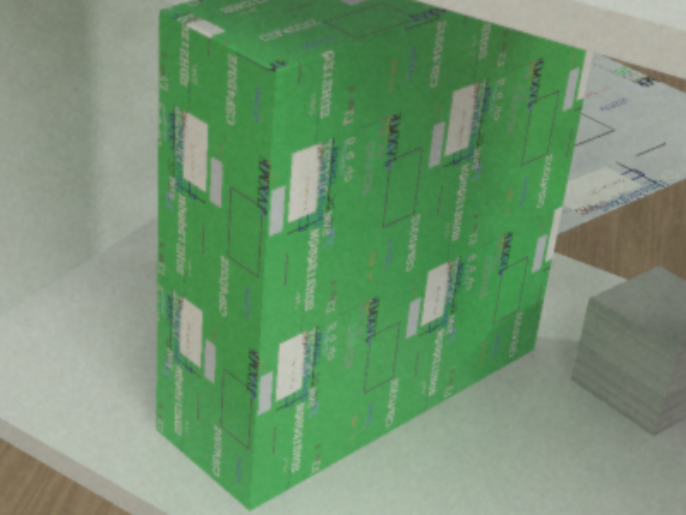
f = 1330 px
what depth is the cube seen at (657, 349) at
I need it in centimeters. Number only.
Answer:
54.1
Tell me the distance between the spot at pixel (613, 378) and the cube seen at (657, 349). I need it in centimeters. Number only.
Answer:
3.0
From the camera's viewpoint, is the spot at pixel (386, 248) closer in than the spot at pixel (613, 378)? (yes/no)
Answer:
Yes
What distance is the box seen at (345, 217) from the camera at? I need it in centimeters. Number only.
Answer:
45.8
For this image, determine the depth of the spot at pixel (194, 421). I need it in centimeters. Number only.
Answer:
50.7
Is the spot at pixel (417, 40) nearer to the camera than the spot at pixel (328, 421), or the other way round?
Answer:
spot at pixel (417, 40)
